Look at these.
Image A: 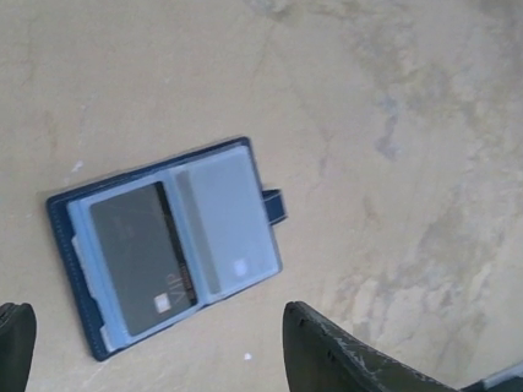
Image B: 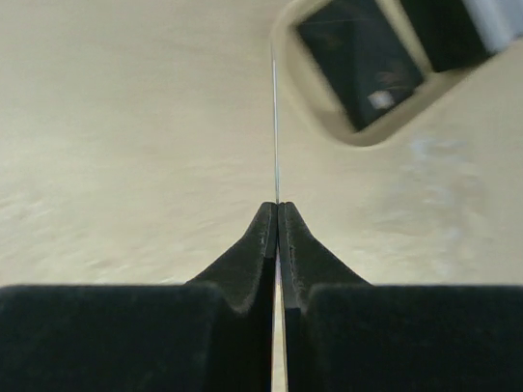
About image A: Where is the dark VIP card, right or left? left
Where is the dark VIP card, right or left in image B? right
